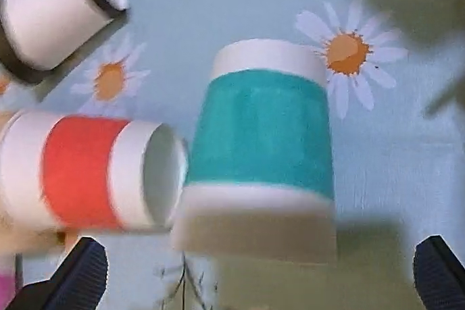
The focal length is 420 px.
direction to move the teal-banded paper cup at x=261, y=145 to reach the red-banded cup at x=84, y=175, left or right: left
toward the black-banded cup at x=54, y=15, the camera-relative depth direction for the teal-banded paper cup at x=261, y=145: farther
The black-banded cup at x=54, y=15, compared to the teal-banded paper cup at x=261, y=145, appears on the left side in the image.
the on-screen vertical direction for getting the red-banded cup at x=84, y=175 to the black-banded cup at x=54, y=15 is up
